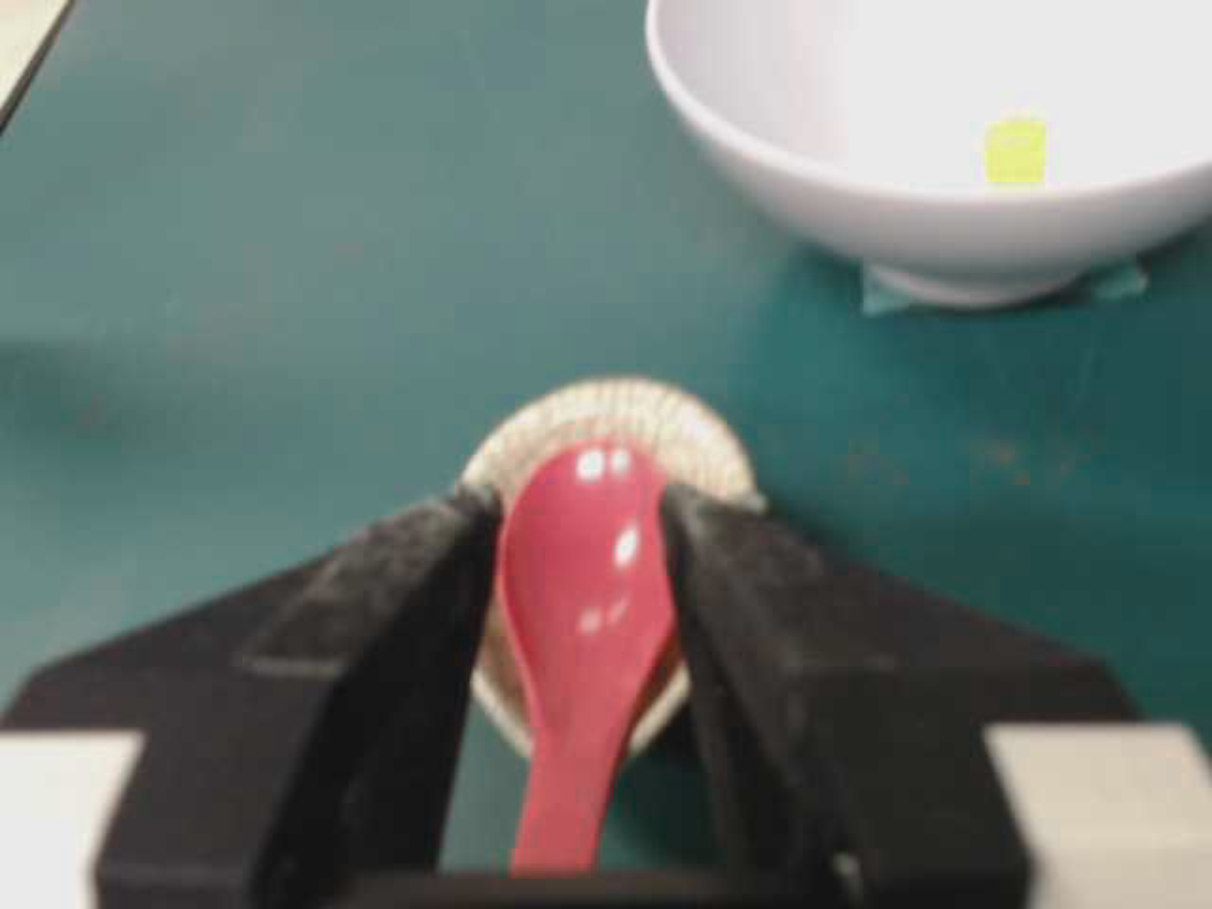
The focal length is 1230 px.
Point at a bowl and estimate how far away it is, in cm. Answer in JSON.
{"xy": [855, 199], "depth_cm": 23.6}
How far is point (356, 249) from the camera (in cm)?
35.8
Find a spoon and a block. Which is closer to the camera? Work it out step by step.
Spoon: at (588, 586), depth ≈ 23.5 cm
Block: at (1017, 150), depth ≈ 30.0 cm
Comparison: 23.5 < 30.0
Closer: spoon
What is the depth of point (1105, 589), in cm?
24.4
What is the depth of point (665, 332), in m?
0.314
